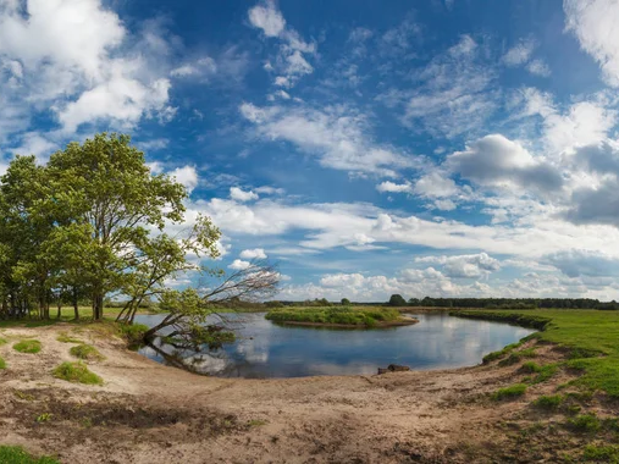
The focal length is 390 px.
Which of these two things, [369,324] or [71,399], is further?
[369,324]

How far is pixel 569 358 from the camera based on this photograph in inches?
659

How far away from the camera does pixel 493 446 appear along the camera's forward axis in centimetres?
949

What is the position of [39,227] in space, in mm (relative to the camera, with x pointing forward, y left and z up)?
(31441, 20749, 314)

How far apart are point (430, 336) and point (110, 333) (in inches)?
1367

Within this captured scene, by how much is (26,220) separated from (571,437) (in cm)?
3743

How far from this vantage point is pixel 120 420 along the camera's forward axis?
12200 millimetres

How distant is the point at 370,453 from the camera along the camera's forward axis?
31.4 ft

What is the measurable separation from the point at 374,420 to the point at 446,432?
2.14 m

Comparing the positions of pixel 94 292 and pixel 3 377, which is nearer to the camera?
pixel 3 377

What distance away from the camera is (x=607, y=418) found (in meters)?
9.66

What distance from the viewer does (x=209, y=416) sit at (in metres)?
12.6

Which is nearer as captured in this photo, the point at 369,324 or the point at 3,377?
the point at 3,377

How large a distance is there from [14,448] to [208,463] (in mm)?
4275

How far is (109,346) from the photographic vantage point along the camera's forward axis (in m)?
25.2

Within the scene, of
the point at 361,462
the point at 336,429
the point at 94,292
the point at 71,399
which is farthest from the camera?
the point at 94,292

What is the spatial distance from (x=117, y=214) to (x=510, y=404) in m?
30.2

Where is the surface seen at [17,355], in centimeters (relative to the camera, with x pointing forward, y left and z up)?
(1853, 1320, -563)

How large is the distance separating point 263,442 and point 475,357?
24958 millimetres

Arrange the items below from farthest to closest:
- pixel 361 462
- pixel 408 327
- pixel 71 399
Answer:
pixel 408 327
pixel 71 399
pixel 361 462

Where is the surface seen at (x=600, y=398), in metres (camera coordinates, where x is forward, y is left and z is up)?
(10.80, -8.28, -4.75)

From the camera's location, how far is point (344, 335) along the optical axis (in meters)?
48.9

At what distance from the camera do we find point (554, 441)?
9283 millimetres
